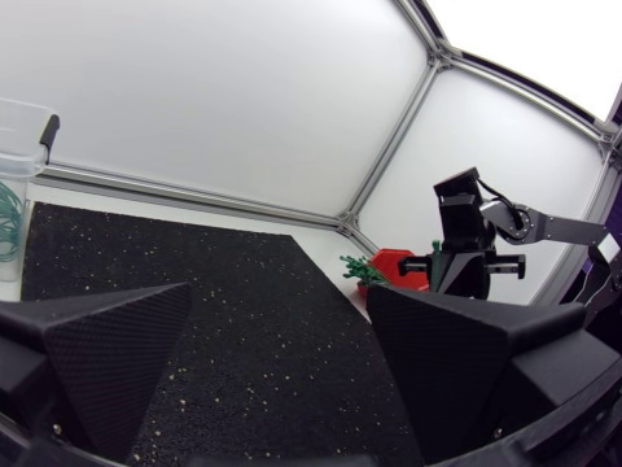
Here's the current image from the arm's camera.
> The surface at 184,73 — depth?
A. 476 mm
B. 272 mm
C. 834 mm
A
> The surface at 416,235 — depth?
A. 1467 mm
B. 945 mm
B
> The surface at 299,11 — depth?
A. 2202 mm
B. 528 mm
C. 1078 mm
B
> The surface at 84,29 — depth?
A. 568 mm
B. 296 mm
B
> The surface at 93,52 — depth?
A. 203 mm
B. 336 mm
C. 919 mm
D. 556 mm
B
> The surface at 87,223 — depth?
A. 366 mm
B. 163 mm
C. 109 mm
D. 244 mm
A
